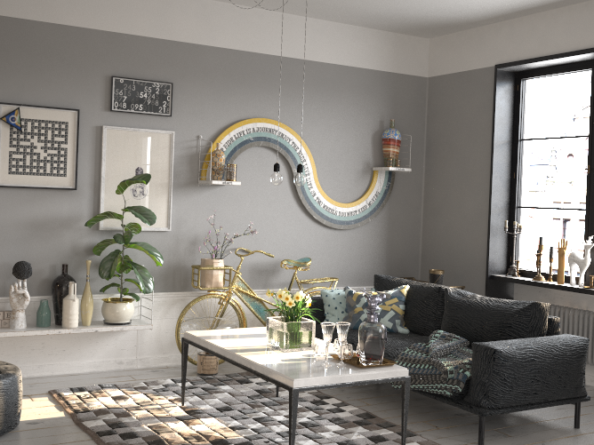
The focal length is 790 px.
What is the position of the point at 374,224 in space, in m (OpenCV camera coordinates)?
(0.73, 0.02, 7.39)

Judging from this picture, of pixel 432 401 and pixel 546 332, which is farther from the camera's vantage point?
pixel 432 401

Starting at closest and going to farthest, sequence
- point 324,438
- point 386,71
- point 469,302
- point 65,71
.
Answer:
1. point 324,438
2. point 469,302
3. point 65,71
4. point 386,71

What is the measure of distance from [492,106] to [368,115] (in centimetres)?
114

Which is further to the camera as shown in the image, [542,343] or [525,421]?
[525,421]

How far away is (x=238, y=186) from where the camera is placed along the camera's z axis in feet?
21.9

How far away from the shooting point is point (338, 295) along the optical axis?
6308mm

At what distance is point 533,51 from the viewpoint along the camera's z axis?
644 centimetres

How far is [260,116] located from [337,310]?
1.80 metres

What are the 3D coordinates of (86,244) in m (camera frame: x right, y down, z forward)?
(-1.61, 0.17, 6.05)

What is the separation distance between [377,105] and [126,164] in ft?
8.14

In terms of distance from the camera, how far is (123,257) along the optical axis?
5989 millimetres

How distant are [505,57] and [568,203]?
40464 millimetres

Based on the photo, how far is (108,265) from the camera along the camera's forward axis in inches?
231

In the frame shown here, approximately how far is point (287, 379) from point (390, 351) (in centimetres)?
162

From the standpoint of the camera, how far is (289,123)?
6880 mm

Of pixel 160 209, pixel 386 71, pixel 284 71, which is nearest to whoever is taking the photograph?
pixel 160 209

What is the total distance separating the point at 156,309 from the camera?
6.36 meters

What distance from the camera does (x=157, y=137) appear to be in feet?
20.6

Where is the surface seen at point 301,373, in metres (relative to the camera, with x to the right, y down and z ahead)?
(0.03, 0.77, 4.01)

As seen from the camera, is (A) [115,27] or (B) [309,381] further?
(A) [115,27]

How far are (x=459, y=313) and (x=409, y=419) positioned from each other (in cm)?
86

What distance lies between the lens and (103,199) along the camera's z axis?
6073 millimetres
